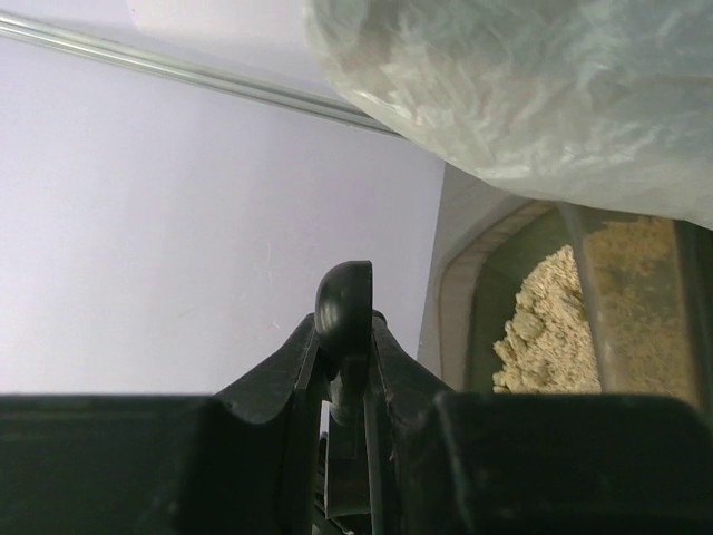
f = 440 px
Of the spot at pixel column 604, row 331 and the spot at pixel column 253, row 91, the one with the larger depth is the spot at pixel column 253, row 91.
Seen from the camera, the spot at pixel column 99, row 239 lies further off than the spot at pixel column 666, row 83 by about 623 millimeters.
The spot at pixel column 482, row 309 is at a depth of 448 millimeters.
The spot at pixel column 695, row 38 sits 126 millimeters from the camera.
